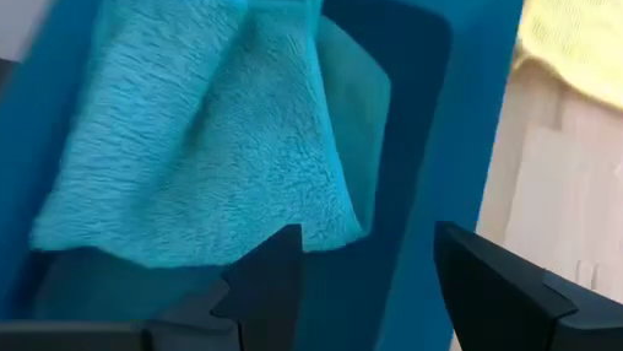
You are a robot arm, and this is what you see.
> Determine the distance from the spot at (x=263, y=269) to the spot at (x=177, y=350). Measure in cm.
approx 3.7 cm
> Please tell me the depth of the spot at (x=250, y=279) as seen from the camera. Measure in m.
0.073 m.
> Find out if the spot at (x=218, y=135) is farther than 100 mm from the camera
yep
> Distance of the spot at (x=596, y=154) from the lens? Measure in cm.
It's 22.6 cm away.
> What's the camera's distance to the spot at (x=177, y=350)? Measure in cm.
Around 4.0 cm.
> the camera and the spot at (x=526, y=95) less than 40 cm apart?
yep
